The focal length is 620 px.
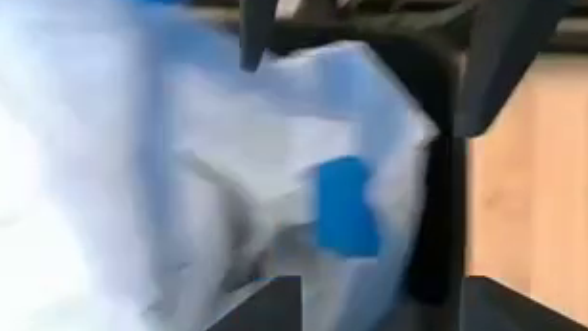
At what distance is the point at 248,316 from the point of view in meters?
0.086

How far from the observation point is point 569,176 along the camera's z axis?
547mm

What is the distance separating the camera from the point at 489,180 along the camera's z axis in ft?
1.833

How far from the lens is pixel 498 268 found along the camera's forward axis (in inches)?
19.87

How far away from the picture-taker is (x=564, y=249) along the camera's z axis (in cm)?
50.7

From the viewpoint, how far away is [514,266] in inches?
19.83

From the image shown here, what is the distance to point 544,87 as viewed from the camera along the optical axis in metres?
0.613

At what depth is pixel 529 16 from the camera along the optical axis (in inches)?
5.78

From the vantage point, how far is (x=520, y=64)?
15.2 centimetres
